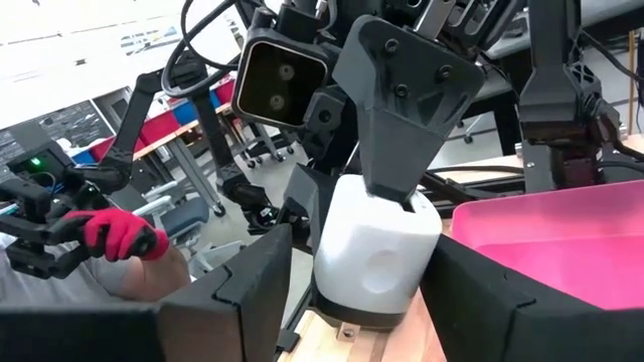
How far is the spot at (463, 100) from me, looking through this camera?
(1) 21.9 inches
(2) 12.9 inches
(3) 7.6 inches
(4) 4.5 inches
(4) 4.5 inches
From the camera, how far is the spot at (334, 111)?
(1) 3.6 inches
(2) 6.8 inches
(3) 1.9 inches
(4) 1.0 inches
(2) 6.8 inches
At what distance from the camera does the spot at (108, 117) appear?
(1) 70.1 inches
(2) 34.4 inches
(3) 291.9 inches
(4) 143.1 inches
(4) 143.1 inches
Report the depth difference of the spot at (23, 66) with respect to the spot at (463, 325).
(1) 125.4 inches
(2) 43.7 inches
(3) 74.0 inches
(1) 125.4 inches
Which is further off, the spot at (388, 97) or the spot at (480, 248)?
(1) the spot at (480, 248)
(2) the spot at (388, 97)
(1) the spot at (480, 248)
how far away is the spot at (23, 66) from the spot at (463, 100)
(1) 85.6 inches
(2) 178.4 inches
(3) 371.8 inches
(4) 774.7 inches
(2) 178.4 inches
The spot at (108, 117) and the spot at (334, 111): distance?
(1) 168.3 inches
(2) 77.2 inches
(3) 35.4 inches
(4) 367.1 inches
(1) 168.3 inches
